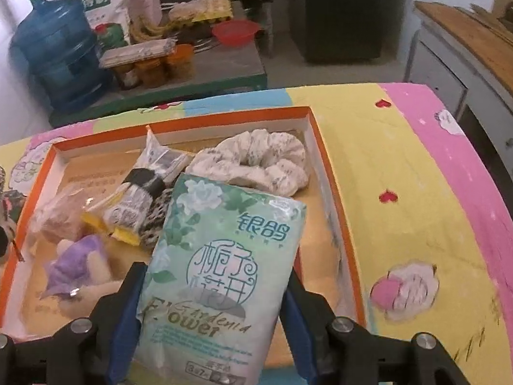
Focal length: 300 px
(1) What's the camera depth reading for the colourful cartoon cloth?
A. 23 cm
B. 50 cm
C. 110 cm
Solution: A.
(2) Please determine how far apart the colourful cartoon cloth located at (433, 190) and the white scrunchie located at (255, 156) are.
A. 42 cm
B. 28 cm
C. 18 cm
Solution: C.
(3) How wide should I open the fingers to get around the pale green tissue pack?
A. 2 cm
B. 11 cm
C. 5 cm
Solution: C.
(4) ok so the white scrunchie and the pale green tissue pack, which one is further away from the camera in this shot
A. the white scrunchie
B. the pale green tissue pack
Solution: A.
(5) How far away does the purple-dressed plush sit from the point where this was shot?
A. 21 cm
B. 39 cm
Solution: A.
